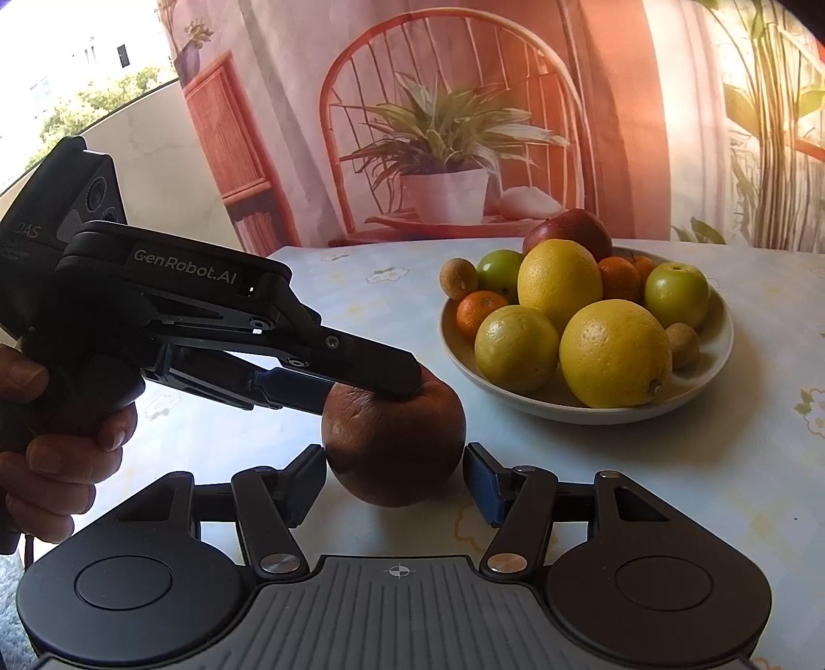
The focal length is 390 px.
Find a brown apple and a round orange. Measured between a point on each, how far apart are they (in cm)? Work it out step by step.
Brown apple: pixel (580, 227), depth ≈ 23.8 cm
Round orange: pixel (479, 303), depth ≈ 23.6 cm
Offset across the image ≈ 9.7 cm
Depth offset = 23.8 − 23.6 = 0.2 cm
Total distance = √(offset across the image² + depth offset²) = √(9.7² + 0.2²) = 9.7 cm
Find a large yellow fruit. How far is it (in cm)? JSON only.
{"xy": [614, 350], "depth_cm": 14.5}
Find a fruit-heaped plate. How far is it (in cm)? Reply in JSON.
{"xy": [711, 338], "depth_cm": 17.4}
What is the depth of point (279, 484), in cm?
9.2
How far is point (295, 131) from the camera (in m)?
0.562
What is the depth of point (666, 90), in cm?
29.2
